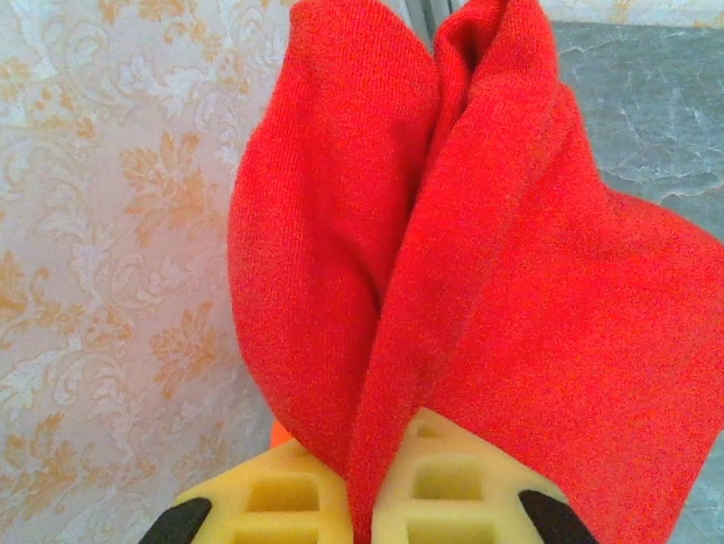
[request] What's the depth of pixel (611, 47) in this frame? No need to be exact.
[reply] Roughly 34 centimeters from the viewpoint.
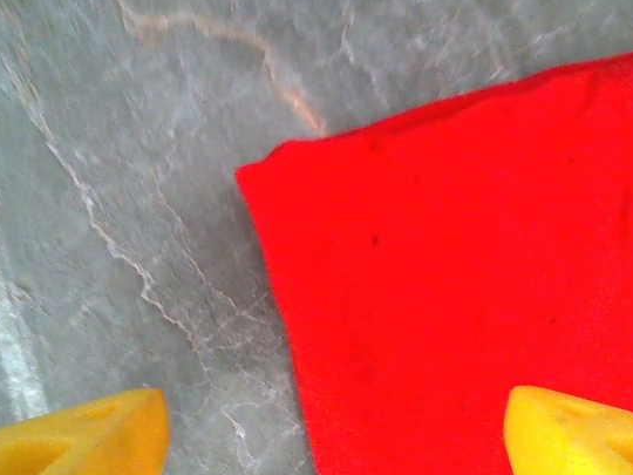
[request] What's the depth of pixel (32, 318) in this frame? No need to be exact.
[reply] Roughly 15 centimeters from the viewpoint.
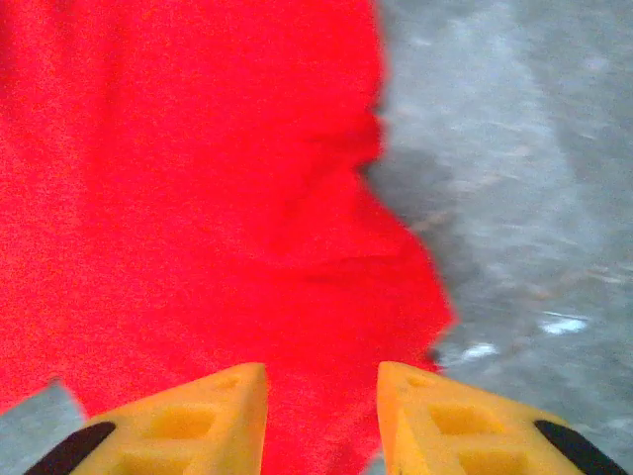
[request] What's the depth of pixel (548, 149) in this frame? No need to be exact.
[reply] Roughly 13 centimeters from the viewpoint.
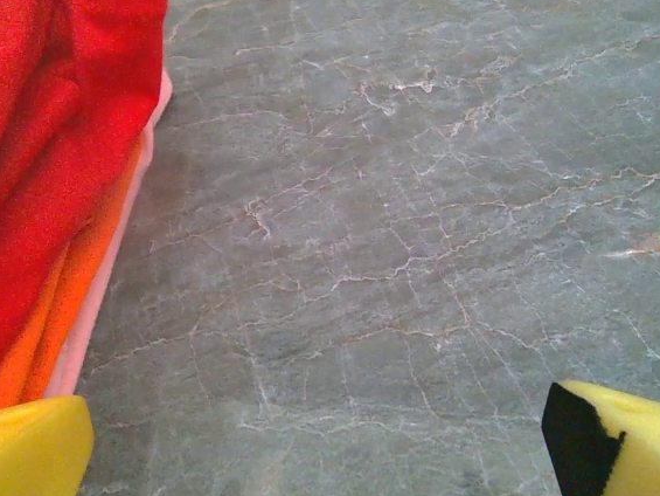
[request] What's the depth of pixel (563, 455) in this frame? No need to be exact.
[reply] Roughly 9 centimeters from the viewpoint.
